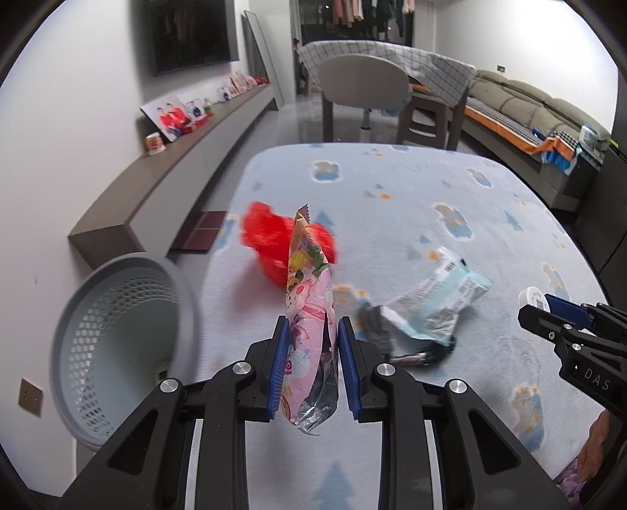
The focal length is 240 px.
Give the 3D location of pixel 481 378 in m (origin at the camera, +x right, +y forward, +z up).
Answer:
(0.161, 0.170, -0.111)

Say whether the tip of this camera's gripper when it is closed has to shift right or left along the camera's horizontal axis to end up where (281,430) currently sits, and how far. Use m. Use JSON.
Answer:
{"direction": "left", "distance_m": 0.026}

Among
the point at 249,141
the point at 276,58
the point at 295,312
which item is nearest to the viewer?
the point at 295,312

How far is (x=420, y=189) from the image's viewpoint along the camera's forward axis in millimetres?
377

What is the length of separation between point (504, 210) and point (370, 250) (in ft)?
1.035

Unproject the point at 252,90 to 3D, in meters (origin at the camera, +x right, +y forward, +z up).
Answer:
(-0.573, 1.753, 1.586)

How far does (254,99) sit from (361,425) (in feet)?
6.855

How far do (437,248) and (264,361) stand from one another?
0.901 ft

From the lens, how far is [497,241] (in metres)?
0.292

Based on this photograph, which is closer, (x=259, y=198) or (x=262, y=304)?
(x=262, y=304)

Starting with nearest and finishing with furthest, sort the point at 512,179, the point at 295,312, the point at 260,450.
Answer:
the point at 295,312 → the point at 260,450 → the point at 512,179

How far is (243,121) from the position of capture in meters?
1.360

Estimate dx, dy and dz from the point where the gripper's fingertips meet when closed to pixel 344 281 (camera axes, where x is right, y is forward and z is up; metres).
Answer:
(0.032, 0.125, 0.015)

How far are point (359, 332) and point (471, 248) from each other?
20.7 cm

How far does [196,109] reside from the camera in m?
1.047

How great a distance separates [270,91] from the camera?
216.3cm

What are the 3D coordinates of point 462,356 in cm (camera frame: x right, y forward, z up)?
(14.4, 18.9, -9.0)

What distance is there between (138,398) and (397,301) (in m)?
0.472

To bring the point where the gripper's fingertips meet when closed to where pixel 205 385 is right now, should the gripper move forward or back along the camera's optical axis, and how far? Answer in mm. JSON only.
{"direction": "back", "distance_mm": 62}

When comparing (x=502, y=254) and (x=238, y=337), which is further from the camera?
(x=502, y=254)

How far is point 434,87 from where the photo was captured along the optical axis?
757 mm

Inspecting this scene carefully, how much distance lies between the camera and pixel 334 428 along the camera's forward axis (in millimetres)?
158

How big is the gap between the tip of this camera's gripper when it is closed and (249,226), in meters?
0.116

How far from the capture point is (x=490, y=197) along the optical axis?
371mm

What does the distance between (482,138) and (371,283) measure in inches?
84.21

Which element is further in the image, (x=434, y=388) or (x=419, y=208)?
(x=419, y=208)

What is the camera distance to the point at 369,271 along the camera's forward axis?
0.861 feet
